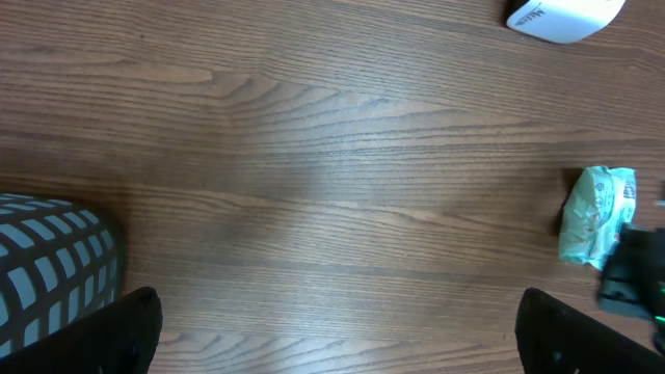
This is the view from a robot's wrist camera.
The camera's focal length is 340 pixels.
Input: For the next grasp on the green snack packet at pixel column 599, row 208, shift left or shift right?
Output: Right
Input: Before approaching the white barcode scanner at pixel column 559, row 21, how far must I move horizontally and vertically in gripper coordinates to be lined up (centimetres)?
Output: 23 cm right, 8 cm up
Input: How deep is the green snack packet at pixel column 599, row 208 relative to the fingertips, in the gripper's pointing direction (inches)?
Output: 10 in
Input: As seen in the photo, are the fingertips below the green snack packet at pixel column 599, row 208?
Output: Yes
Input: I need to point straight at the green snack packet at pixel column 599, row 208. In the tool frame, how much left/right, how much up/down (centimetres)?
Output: 29 cm right, 11 cm down
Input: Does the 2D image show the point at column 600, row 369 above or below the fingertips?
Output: Below
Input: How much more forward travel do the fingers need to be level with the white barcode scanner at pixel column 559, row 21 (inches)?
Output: 12 in
